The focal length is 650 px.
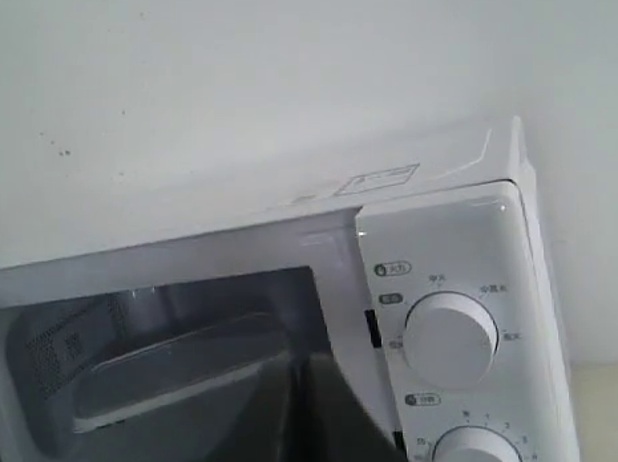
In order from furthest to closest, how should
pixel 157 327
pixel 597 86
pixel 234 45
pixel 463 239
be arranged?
1. pixel 157 327
2. pixel 234 45
3. pixel 597 86
4. pixel 463 239

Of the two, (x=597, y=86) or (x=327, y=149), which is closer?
(x=597, y=86)

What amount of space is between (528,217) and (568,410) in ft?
0.432

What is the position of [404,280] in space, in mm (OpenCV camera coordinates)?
(49, 26, 337)

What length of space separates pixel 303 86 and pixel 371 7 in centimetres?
9.8

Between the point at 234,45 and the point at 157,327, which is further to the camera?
the point at 157,327

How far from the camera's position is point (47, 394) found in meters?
0.613

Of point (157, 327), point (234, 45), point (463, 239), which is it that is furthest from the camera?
point (157, 327)

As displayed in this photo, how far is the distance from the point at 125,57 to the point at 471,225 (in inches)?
19.45

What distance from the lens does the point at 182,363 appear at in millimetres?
591

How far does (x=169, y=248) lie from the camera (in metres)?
0.407

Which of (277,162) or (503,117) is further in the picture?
(277,162)

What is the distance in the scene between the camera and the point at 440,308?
32.3 cm

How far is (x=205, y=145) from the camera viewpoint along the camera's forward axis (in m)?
0.693

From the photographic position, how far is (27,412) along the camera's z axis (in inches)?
22.36

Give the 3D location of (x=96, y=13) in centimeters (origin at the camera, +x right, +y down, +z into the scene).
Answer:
(-22.3, -22.8, 68.6)

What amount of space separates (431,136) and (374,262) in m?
0.281

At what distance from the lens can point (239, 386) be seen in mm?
535

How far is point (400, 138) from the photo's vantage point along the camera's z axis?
2.062 ft

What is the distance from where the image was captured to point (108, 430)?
0.523 m

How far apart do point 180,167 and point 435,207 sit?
0.439 meters

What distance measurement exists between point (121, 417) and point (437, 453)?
0.914ft

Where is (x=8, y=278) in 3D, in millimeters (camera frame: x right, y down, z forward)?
(-217, 34, 472)
